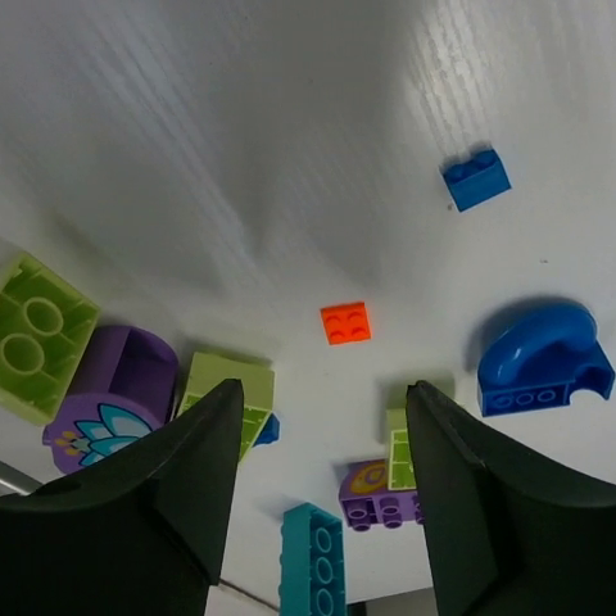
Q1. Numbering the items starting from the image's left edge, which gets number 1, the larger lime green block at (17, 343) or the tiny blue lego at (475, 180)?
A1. The larger lime green block.

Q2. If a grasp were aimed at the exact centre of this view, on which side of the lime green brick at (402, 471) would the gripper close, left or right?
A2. Left.

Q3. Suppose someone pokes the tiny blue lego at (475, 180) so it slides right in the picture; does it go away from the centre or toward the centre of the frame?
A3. Away from the centre.

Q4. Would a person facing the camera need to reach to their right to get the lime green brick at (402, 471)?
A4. No.

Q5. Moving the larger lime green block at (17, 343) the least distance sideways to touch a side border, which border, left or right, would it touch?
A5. Left.

